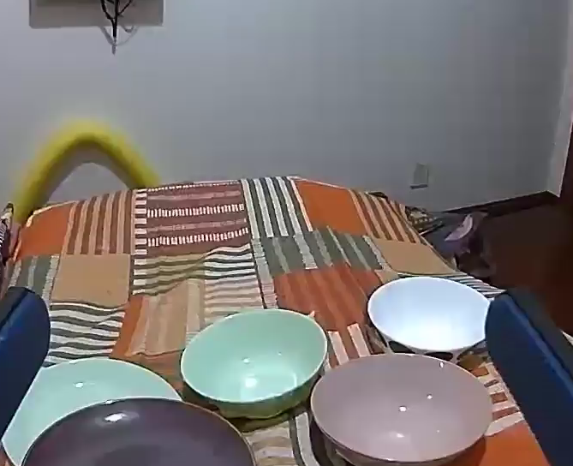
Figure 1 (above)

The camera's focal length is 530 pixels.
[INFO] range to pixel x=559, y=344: 0.3 ft
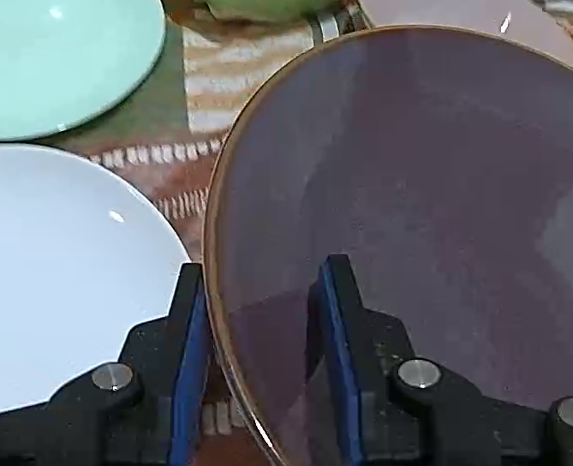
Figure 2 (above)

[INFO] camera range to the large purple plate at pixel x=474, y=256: 0.5 ft
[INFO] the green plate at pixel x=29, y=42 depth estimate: 1.0 ft
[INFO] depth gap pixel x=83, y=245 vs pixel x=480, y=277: 0.3 ft
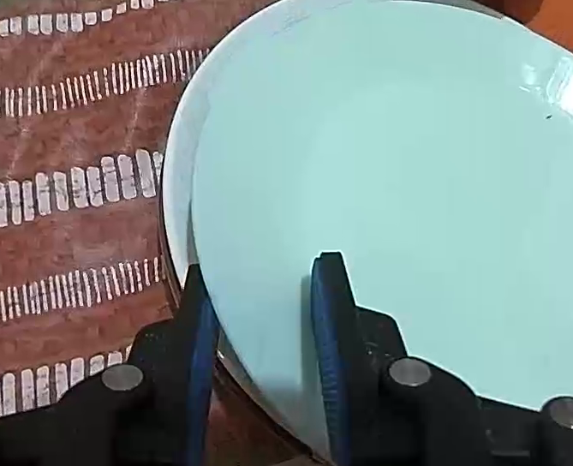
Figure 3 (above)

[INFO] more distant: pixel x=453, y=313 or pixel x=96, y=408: pixel x=453, y=313
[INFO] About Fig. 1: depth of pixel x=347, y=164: 6.4 ft
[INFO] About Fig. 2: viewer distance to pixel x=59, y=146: 0.9 ft
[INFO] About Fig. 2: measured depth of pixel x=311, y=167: 0.5 ft
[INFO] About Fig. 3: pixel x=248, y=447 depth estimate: 0.5 ft
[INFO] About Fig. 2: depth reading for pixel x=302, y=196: 0.5 ft
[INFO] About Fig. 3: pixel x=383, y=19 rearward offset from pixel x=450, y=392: 0.3 ft
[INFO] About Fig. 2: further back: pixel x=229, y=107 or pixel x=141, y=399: pixel x=229, y=107
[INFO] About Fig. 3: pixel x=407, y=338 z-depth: 0.4 ft
